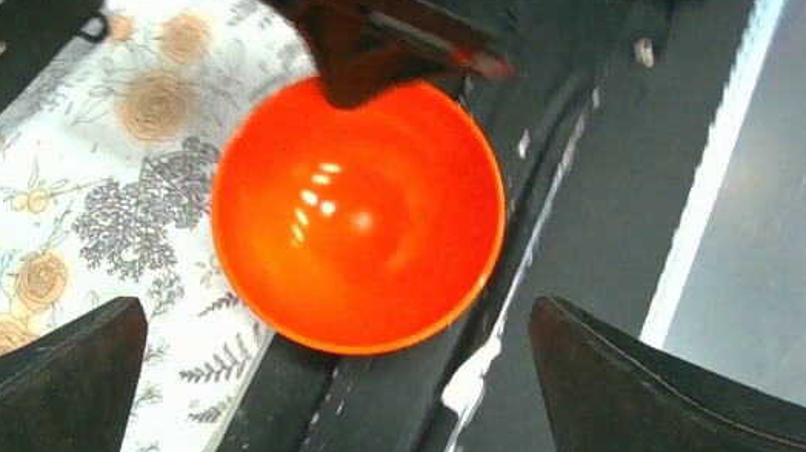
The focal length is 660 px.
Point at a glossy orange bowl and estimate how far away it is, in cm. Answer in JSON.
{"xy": [359, 196], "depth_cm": 28.8}
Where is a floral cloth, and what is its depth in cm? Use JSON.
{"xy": [56, 223], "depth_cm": 33.5}
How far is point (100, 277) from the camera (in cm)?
32.6
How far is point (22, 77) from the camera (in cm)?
32.6
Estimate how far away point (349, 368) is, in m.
0.30
